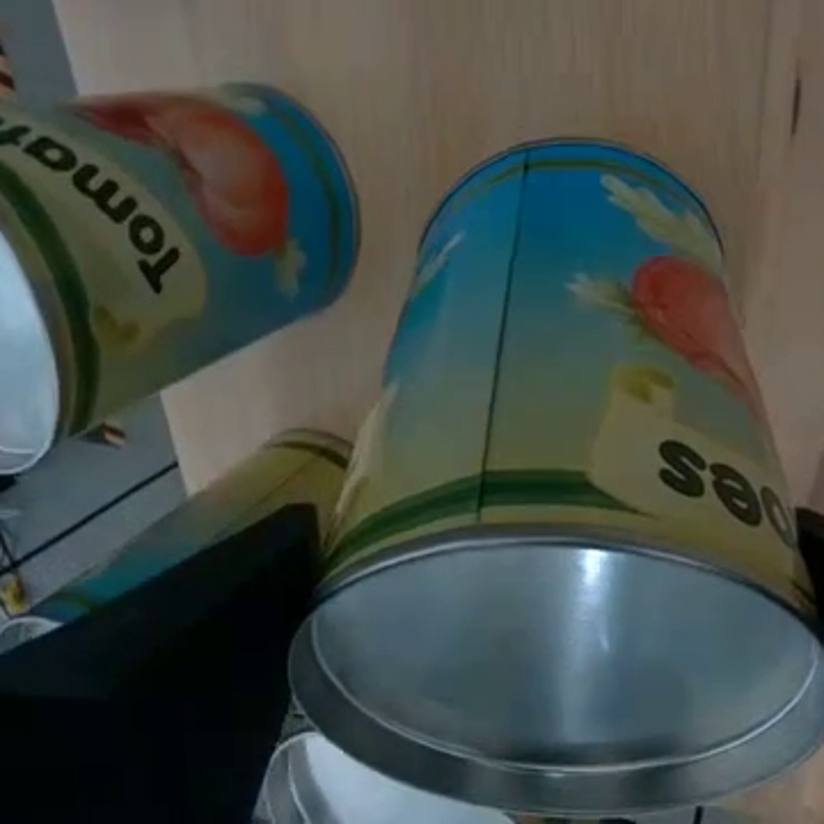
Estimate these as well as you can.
### Gripper aimed at the tin @ (294, 470), within 3 centimetres?
No.

### how far to strafe and how far to raise or lower to aim at the can @ (49, 252)
8.2 centimetres to the left, then 4.0 centimetres up.

### Along the approach direction, how far must the gripper still advance to reach the can @ (49, 252)?
About 2.3 centimetres.

### Tell me whether the jaws would still fall short of the tin @ (294, 470) once pushed 30 centimetres along their axis.
No.

